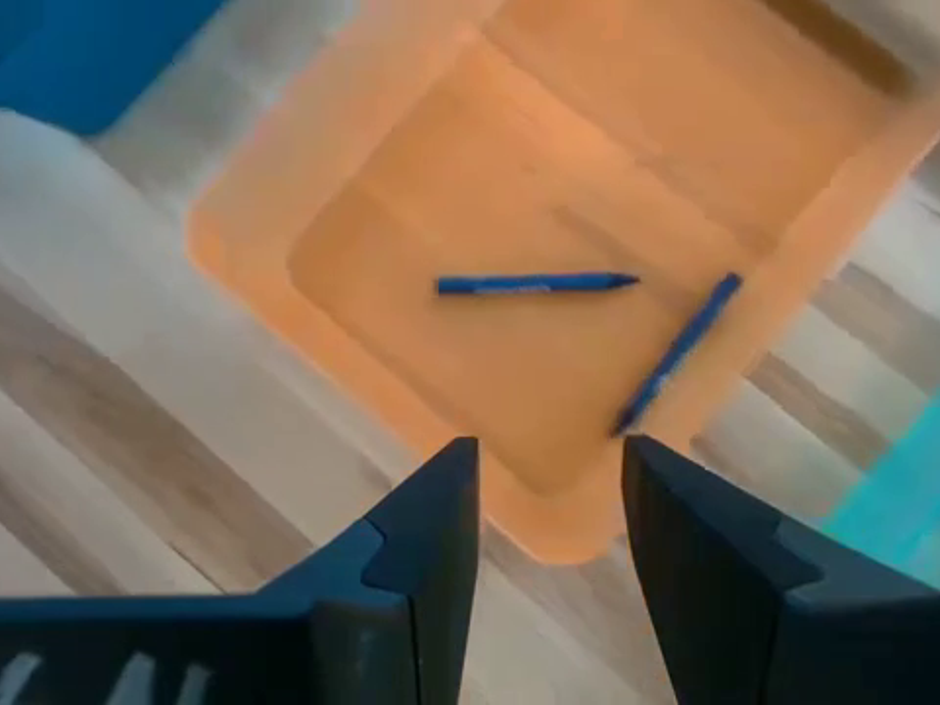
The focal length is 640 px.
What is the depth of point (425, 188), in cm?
28.9
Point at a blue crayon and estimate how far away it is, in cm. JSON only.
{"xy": [688, 339], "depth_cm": 27.6}
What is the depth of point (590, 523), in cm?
27.6
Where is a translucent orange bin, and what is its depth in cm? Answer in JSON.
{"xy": [674, 140], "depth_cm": 28.6}
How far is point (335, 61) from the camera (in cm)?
27.6
